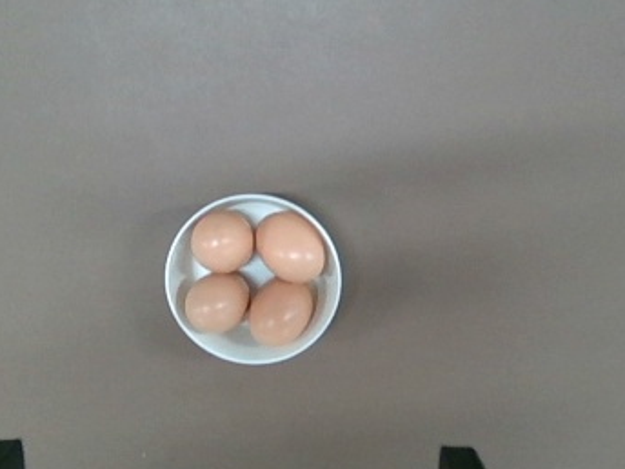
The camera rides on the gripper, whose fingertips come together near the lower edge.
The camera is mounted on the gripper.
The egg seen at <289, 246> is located 12.1 in from the end effector's fingertips.
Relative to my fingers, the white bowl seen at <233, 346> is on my left.
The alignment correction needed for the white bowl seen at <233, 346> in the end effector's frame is 0.9 in left and 3.1 in down.
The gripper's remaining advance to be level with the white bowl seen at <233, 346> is 12.6 in.
